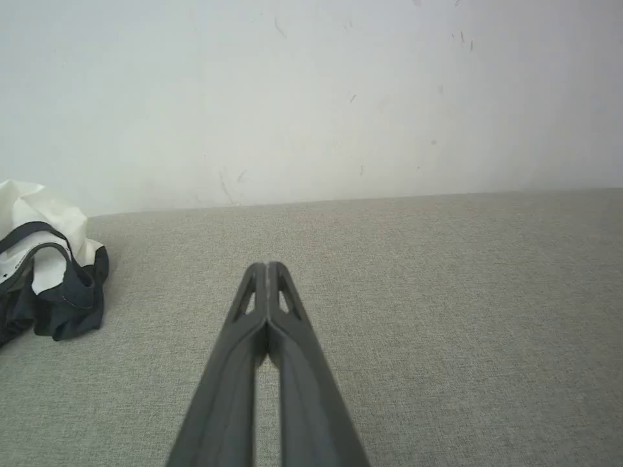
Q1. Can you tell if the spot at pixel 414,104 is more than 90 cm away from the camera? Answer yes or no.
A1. No.

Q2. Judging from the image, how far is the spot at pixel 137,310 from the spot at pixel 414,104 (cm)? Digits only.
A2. 51.9

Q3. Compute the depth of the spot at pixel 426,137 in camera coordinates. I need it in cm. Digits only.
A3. 58.8

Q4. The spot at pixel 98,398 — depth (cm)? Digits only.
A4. 22.1

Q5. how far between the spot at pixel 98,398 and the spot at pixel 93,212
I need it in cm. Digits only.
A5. 49.9

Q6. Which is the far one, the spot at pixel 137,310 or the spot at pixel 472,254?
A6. spot at pixel 472,254

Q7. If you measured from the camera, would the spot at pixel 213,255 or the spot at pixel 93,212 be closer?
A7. spot at pixel 213,255

